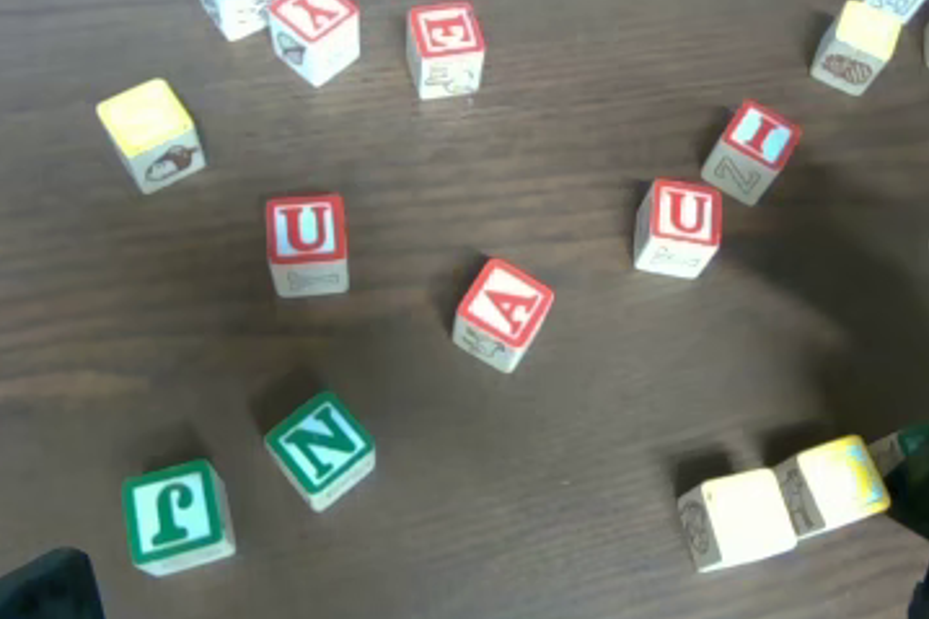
Suppose this picture is shown in a mirrored, selfie-style preview. Does the green block at (319, 444) appear on the left or right side of the yellow-topped block at (146, 117)? -> left
Shifting the green block at (319, 444) which way, right or left in the camera view, would widen the horizontal gap between it and the yellow-topped block at (146, 117)? -> right
If objects in the photo were listed from top to bottom, which of the yellow-topped block at (146, 117) or the green block at (319, 444) would come earlier? -> the yellow-topped block
